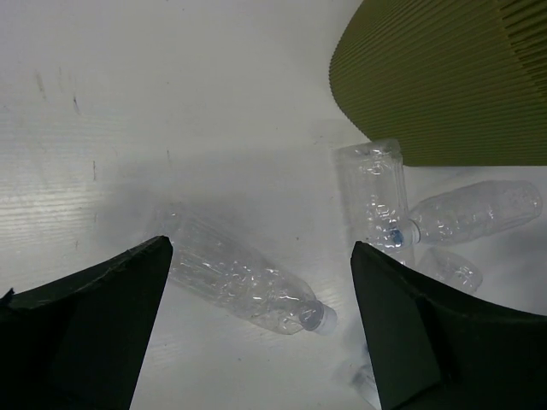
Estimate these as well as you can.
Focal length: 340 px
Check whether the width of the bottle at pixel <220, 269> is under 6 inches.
yes
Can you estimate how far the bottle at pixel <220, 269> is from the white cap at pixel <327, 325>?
approx 5.2 inches
